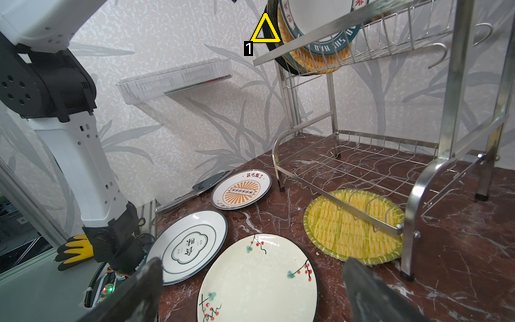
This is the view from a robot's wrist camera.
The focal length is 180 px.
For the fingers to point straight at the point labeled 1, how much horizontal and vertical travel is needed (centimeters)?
It needs 3.3 centimeters right and 14.9 centimeters up.
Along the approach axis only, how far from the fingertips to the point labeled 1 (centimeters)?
Around 36.9 centimeters to go.
